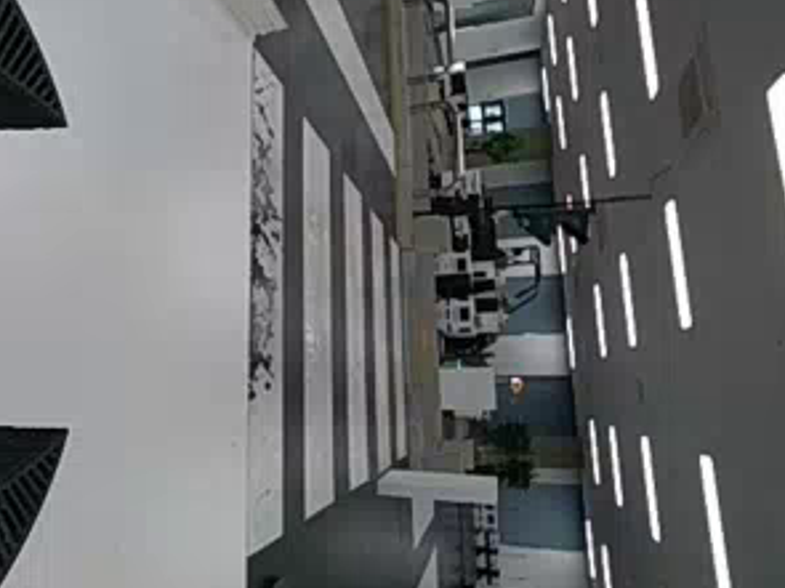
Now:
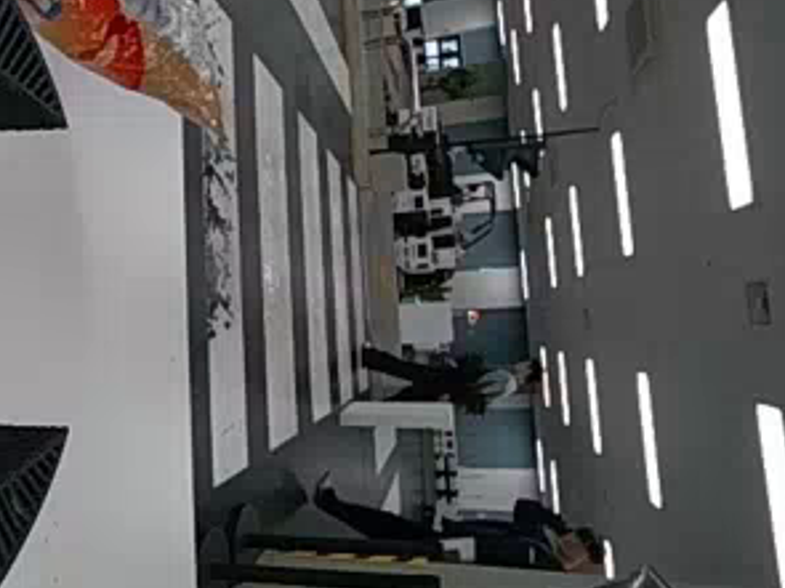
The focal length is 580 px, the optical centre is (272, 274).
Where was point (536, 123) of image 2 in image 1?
[583, 189]
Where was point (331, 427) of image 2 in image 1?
[368, 496]
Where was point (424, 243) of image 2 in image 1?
[466, 306]
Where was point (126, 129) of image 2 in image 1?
[201, 205]
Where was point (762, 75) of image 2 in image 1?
out of view
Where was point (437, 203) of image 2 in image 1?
[480, 266]
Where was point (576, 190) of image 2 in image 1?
[626, 257]
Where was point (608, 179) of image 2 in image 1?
[662, 247]
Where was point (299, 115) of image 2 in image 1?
[345, 178]
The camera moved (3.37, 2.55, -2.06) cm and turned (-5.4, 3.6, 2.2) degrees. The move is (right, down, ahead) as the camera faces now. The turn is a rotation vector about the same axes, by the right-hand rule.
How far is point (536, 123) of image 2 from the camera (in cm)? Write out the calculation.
In image 1: (583, 189)
Lens distortion: small
With the camera's turn undone = (583, 189) rotated by (5.4, -3.6, -2.2) degrees = (538, 125)
Shift in x = 538 - 536 = 2 px, too small to triangulate
Estimated depth ≈ 1010.5 cm
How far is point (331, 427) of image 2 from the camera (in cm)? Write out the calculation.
In image 1: (368, 496)
Lens distortion: small
With the camera's turn undone = (368, 496) rotated by (5.4, -3.6, -2.2) degrees = (336, 431)
Shift in x = 336 - 331 = 5 px, too small to triangulate
Estimated depth ≈ 447.4 cm
